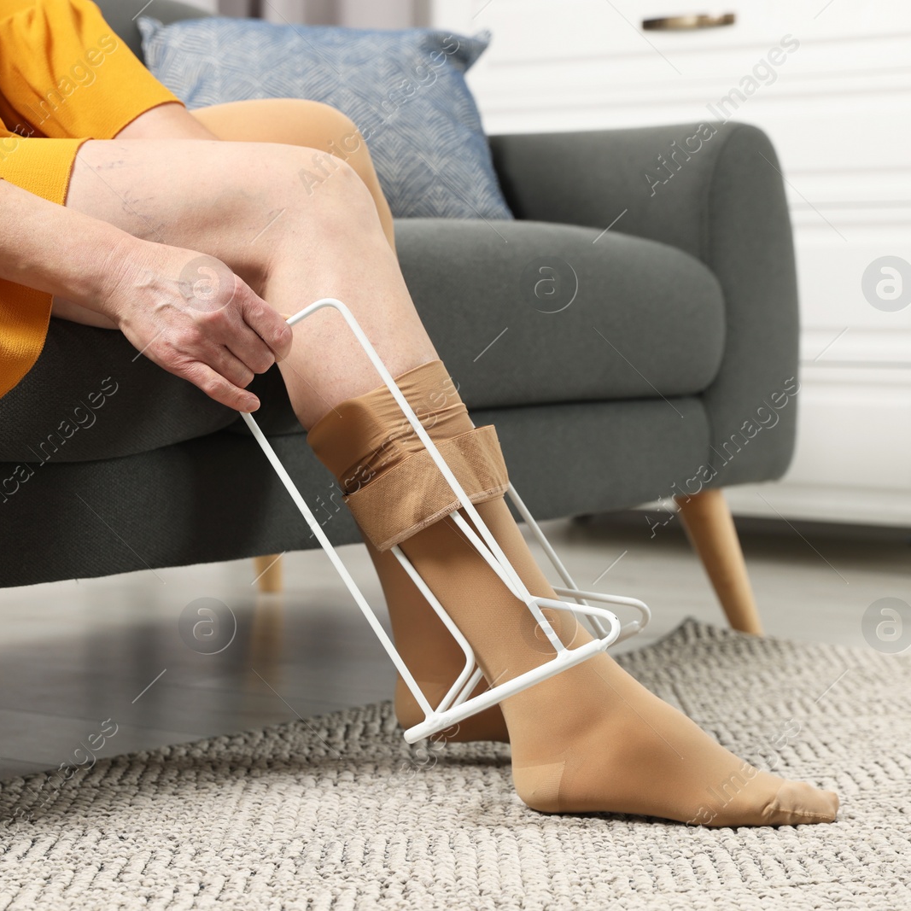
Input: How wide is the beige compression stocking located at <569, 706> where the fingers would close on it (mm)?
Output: Roughly 116 millimetres
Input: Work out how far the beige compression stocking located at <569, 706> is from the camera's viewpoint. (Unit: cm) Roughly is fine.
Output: Roughly 133 centimetres
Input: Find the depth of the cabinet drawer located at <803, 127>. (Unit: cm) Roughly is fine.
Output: Roughly 265 centimetres
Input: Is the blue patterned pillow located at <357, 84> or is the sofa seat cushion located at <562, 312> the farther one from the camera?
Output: The blue patterned pillow
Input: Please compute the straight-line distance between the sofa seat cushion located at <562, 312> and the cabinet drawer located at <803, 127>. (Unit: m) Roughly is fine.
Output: Roughly 0.98 metres
